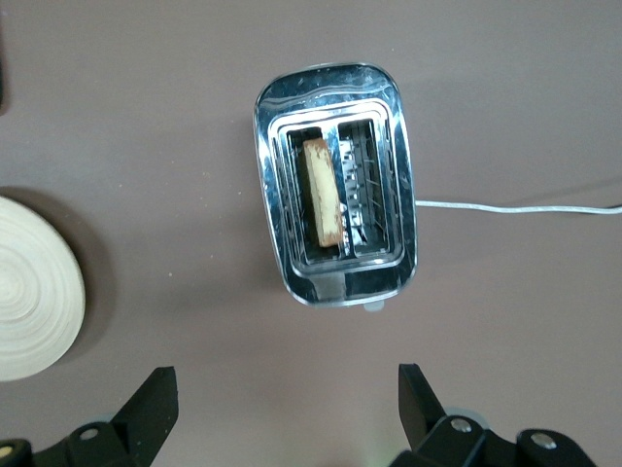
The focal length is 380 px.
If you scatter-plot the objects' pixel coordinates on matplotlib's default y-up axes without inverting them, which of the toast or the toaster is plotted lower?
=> The toast.
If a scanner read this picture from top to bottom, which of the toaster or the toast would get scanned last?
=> The toaster.
